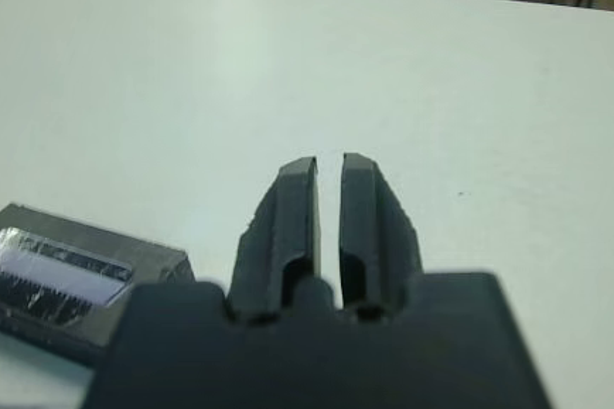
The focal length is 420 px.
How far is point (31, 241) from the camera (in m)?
0.218
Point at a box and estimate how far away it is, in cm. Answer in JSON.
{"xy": [50, 279], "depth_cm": 19.9}
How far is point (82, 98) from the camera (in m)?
0.381
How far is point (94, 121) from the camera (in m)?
0.352
